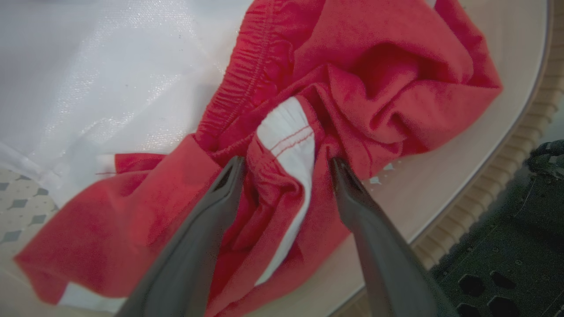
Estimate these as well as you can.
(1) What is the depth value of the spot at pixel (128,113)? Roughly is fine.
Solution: about 16 centimetres
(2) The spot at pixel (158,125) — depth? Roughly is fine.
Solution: about 16 centimetres
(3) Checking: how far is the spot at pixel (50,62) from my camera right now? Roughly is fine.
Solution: about 13 centimetres
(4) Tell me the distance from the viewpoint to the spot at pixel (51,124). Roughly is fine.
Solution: about 14 centimetres
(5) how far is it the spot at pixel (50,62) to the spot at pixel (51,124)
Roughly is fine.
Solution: about 4 centimetres
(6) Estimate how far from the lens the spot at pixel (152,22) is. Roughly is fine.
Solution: about 15 centimetres
